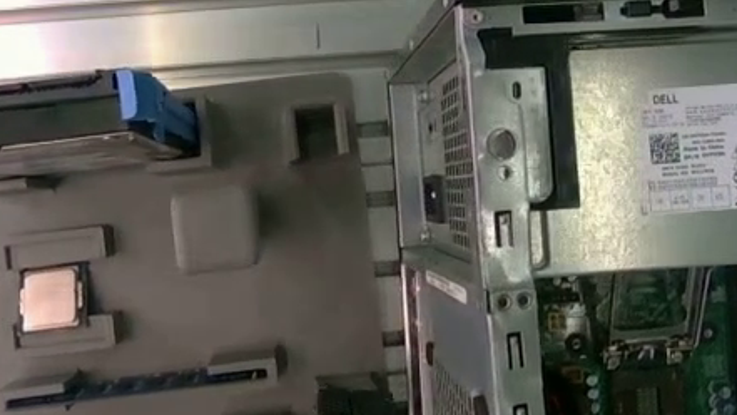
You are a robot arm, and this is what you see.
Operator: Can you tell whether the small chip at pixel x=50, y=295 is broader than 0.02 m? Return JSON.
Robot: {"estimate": true}
